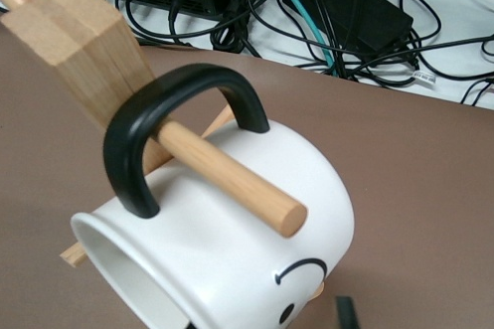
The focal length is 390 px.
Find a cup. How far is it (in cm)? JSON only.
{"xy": [202, 263], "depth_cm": 12.3}
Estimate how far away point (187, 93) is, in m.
0.126
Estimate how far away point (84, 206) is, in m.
0.439
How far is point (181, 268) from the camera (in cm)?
12.0
